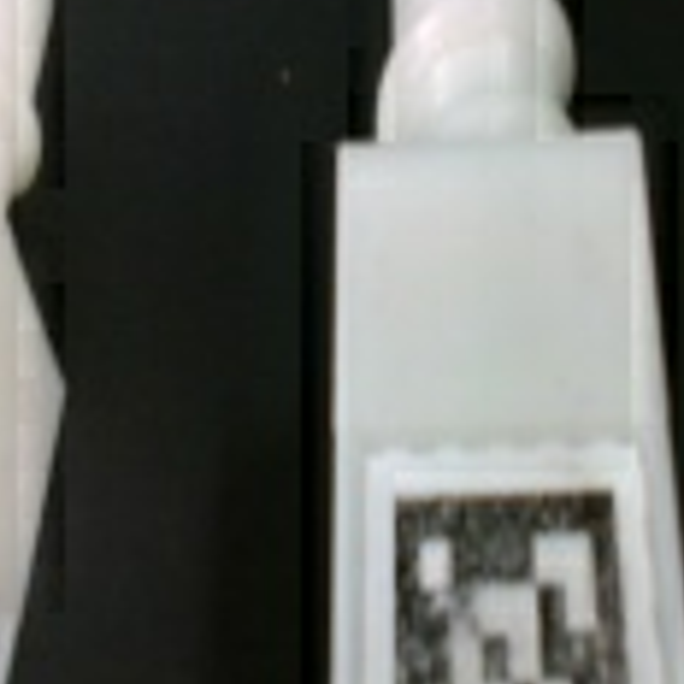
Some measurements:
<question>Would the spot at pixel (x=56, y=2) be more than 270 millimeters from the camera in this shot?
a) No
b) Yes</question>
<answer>a</answer>
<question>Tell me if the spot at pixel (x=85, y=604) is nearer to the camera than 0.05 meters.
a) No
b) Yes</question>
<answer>a</answer>
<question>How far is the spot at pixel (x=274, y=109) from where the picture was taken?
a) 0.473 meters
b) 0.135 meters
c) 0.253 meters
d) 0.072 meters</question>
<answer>b</answer>
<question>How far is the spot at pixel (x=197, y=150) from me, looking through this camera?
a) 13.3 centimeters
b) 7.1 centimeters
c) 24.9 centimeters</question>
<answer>a</answer>
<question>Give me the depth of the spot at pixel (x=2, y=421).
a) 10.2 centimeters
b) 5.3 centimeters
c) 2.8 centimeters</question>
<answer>a</answer>
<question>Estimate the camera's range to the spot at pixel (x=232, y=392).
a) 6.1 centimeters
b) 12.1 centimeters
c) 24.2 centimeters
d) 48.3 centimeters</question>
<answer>b</answer>
